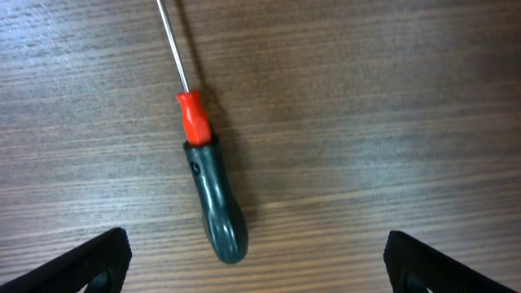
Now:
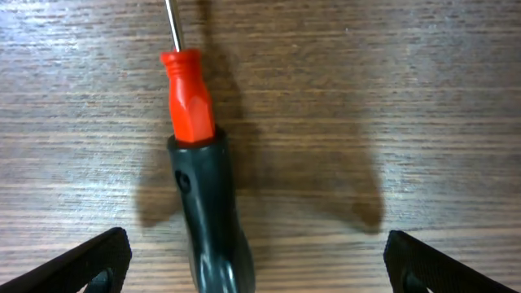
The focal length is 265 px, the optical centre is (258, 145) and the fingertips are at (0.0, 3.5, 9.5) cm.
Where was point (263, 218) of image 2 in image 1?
[249, 191]
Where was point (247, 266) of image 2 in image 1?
[240, 222]
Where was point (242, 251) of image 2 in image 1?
[236, 213]
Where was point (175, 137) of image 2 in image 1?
[188, 142]
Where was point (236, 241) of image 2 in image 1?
[231, 205]
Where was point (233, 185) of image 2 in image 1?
[225, 169]
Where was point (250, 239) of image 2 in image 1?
[242, 206]
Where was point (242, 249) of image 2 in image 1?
[236, 212]
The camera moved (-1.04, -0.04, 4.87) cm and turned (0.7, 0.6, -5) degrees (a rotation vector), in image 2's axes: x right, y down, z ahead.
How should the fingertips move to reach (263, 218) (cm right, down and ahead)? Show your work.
Same point in image 1: (249, 191)
Lens distortion: small
With the camera's turn undone = (249, 191) rotated by (-0.7, -0.6, 5) degrees = (242, 193)
Shift in y = 193 - 218 = -25 px
Pixels from centre = 193 - 145 = 48 px
Depth = (focal length * move down - pixels from centre * move ahead) / shift = (265 * (-0.04) - 48 * 4.87) / (-25) = (-10.6 - 233.76) / (-25) = -244.36 / (-25) = 9.8 cm
Right of the camera = (x - centre x) * depth / focal length = (263 - 258) * 9.8 / 265 = 0.2 cm
Down from the camera = (y - centre y) * depth / focal length = (218 - 145) * 9.8 / 265 = 2.7 cm
From the fingertips = (right, down, depth) - fingertips = (0.2, 2.7, 9.8) - (0.0, 3.5, 9.5) = (0.2, -0.8, 0.3) cm
Between the fingers? maybe
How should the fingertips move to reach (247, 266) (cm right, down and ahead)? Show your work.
Same point in image 1: (240, 222)
Lens distortion: small
With the camera's turn undone = (240, 222) rotated by (-0.7, -0.6, 5) degrees = (230, 224)
Shift in y = 224 - 266 = -42 px
Pixels from centre = 224 - 145 = 79 px
Depth = (focal length * move down - pixels from centre * move ahead) / shift = (265 * (-0.04) - 79 * 4.87) / (-42) = (-10.6 - 384.73) / (-42) = -395.33 / (-42) = 9.4 cm
Right of the camera = (x - centre x) * depth / focal length = (247 - 258) * 9.4 / 265 = -0.4 cm
Down from the camera = (y - centre y) * depth / focal length = (266 - 145) * 9.4 / 265 = 4.3 cm
From the fingertips = (right, down, depth) - fingertips = (-0.4, 4.3, 9.4) - (0.0, 3.5, 9.5) = (-0.4, 0.8, -0.1) cm
Between the fingers? yes
